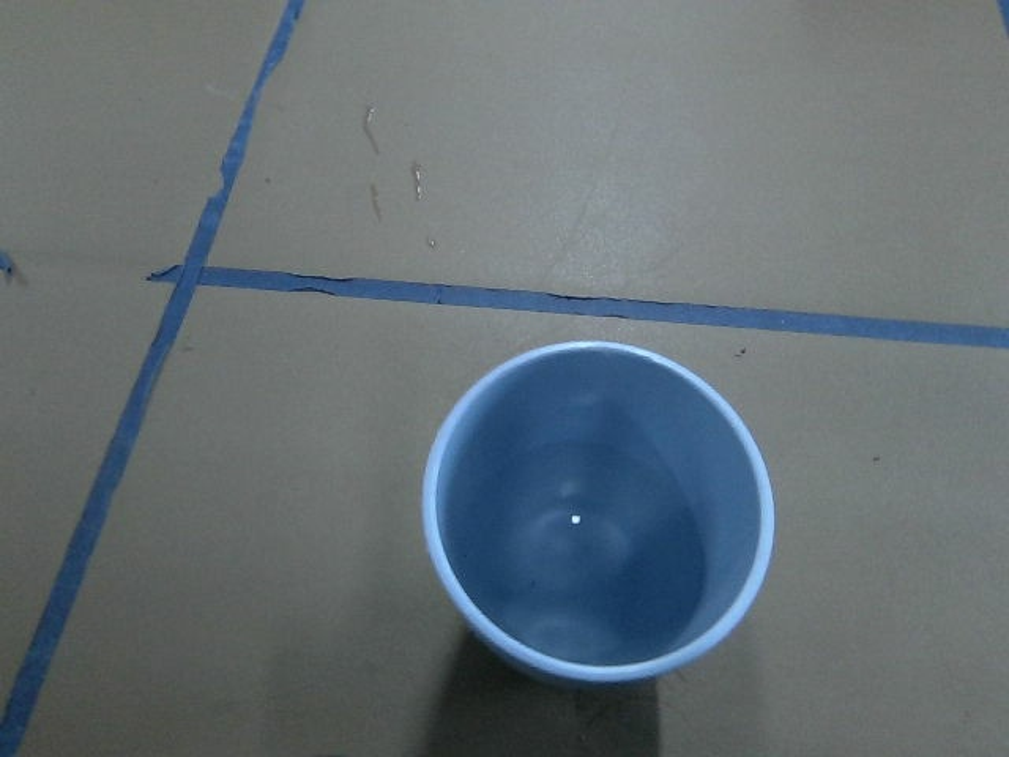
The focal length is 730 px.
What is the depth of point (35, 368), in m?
0.302
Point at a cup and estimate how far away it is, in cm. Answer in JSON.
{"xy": [599, 513], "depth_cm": 25.0}
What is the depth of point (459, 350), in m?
0.304
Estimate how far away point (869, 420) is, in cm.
28.8
